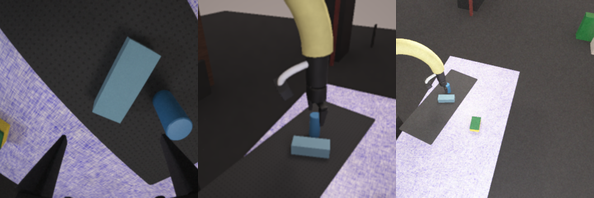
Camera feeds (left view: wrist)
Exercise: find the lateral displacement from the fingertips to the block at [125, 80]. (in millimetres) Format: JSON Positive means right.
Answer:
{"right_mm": 14}
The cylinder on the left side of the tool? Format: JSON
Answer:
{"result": false}
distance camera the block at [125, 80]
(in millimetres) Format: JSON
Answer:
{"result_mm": 188}
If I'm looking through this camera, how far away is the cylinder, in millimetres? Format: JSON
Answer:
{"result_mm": 171}
